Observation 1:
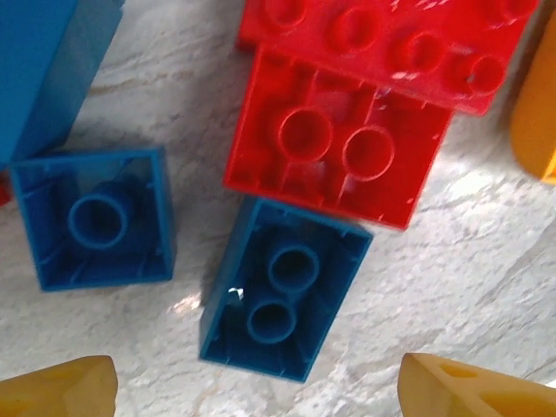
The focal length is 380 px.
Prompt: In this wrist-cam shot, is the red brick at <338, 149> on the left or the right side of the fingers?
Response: Right

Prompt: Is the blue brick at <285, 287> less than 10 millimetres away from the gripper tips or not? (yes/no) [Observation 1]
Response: No

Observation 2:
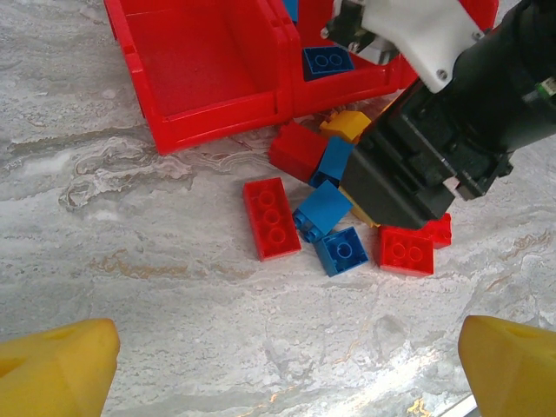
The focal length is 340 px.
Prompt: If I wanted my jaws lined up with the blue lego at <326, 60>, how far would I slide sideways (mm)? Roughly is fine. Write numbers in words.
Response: Right: thirty-nine millimetres

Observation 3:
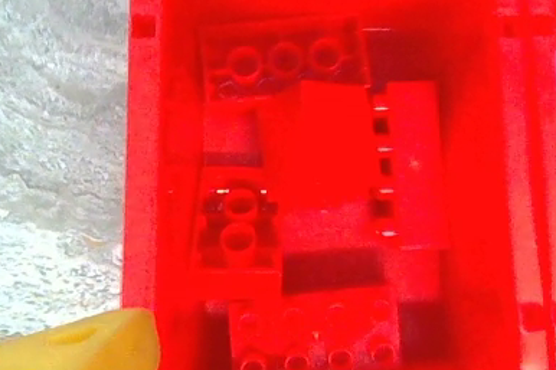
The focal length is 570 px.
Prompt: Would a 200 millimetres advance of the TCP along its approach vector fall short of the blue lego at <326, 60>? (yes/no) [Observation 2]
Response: Yes

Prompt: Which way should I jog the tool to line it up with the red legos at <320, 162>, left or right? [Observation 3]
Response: Left

